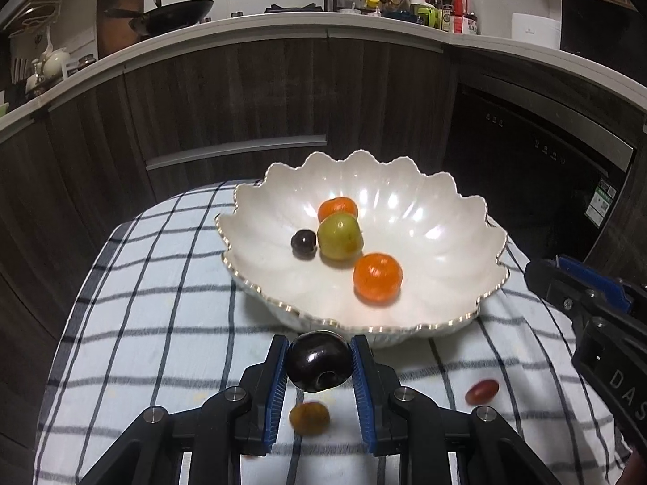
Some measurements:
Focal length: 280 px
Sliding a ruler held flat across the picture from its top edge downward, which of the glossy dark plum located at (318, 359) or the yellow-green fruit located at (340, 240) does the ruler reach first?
the yellow-green fruit
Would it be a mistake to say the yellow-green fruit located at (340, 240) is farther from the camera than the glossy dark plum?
no
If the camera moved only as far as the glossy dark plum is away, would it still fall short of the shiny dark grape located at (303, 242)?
yes
